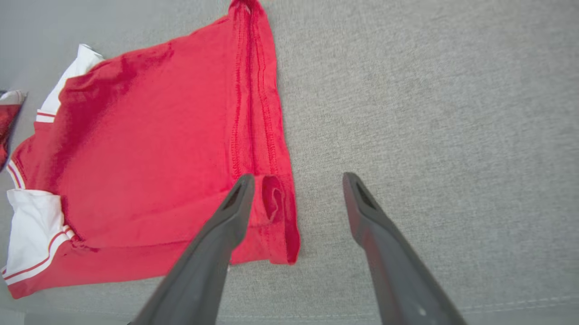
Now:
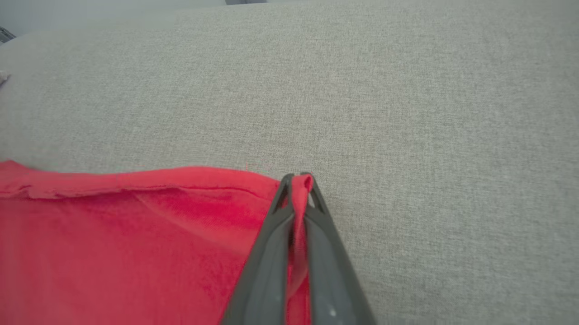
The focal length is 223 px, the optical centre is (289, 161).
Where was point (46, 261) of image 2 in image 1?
[98, 167]
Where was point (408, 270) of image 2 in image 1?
[322, 52]
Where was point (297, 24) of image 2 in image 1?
out of view
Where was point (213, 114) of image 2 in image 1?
[175, 31]
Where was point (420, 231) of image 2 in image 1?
[325, 26]
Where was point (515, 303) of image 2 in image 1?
[400, 37]
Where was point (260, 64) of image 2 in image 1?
out of view
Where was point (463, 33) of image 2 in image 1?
out of view
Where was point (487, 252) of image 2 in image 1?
[373, 17]
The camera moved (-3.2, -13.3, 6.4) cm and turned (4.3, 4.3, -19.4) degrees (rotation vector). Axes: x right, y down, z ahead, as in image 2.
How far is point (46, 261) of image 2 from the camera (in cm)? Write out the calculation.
In image 1: (98, 167)
Lens distortion: too large to triangulate
Depth by eye ≈ 17.0 cm
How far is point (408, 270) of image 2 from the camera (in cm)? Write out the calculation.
In image 1: (322, 52)
Lens distortion: small
Corrected for the turn = (322, 52) rotated by (-4.3, -4.3, 19.4) degrees = (335, 86)
Shift in y = 86 − 270 = -184 px
Pixels from centre = 86 − 161 = -75 px
Depth = (focal length × move down − pixels from centre × move ahead) / shift = (223 × (-13.3) − (-75) × 6.4) / (-184) = (-2965.9 − (-480)) / (-184) = -2485.9 / (-184) = 13.5 cm
